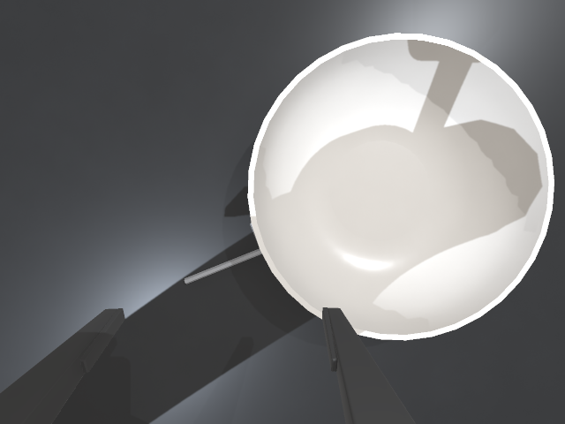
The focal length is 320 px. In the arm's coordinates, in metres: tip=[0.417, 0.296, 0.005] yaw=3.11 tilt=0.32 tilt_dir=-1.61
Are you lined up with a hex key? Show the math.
Hex key: pixel (223, 265)
Going straight down, the gripper lands at: (246, 267)
Gap right in the picture ~ -0.015 m
Gap up in the picture ~ 0.003 m
Picture right, in the arm's axes = (cos(yaw), sin(yaw)) = (cos(3.11), sin(3.11)) = (-1.000, 0.032)
Picture up, in the arm's axes = (-sin(yaw), cos(yaw)) = (-0.032, -1.000)
Move = gap right * picture right + gap up * picture up = -0.015 * (-1.000, 0.032) + 0.003 * (-0.032, -1.000) = (0.015, -0.003) m
New position = tip + move = (0.417, 0.296) + (0.015, -0.003) = (0.432, 0.293) m
Length of the move = sqrt(0.015**2 + (-0.003)**2) = 0.015 m
Lined up (within 0.02 m)? 0.015 < 0.02, so yes
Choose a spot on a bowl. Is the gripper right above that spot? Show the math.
Bowl: pixel (401, 185)
Going straight down, the gripper lands at: (246, 267)
Gap right in the picture ~ 0.098 m
Gap up in the picture ~ 0.053 m
Picture right, in the arm's axes = (cos(yaw), sin(yaw)) = (cos(3.11), sin(3.11)) = (-1.000, 0.032)
Picture up, in the arm's axes = (-sin(yaw), cos(yaw)) = (-0.032, -1.000)
Move = gap right * picture right + gap up * picture up = 0.098 * (-1.000, 0.032) + 0.053 * (-0.032, -1.000) = (-0.100, -0.050) m
New position = tip + move = (0.417, 0.296) + (-0.100, -0.050) = (0.317, 0.246) m
Length of the move = sqrt((-0.100)**2 + (-0.050)**2) = 0.112 m
Lined up (within 0.02 m)? 0.112 >= 0.02, so no
